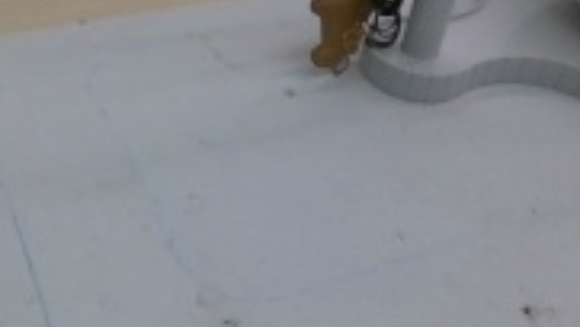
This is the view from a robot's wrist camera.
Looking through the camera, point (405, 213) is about 30 cm away.
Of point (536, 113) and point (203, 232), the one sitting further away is point (536, 113).
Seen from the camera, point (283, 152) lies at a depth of 32 cm.
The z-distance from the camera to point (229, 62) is 37 cm.
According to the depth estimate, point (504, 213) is 31 cm from the camera.
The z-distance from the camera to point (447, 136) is 34 cm.
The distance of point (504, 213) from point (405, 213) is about 4 cm.
